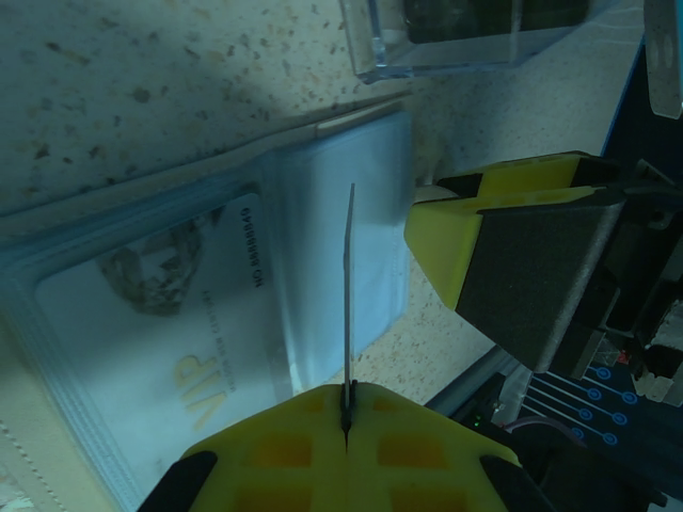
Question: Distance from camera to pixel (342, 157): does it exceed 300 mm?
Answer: No.

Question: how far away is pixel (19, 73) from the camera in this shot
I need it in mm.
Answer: Around 73 mm.

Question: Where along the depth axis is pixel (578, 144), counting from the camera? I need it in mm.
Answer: Around 399 mm.

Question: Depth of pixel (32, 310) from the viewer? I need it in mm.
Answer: Around 77 mm.

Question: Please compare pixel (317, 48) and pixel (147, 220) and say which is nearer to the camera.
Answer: Pixel (147, 220).

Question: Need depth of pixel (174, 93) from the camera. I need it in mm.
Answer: Around 95 mm.

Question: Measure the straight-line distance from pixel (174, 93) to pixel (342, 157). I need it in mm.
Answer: Around 54 mm.

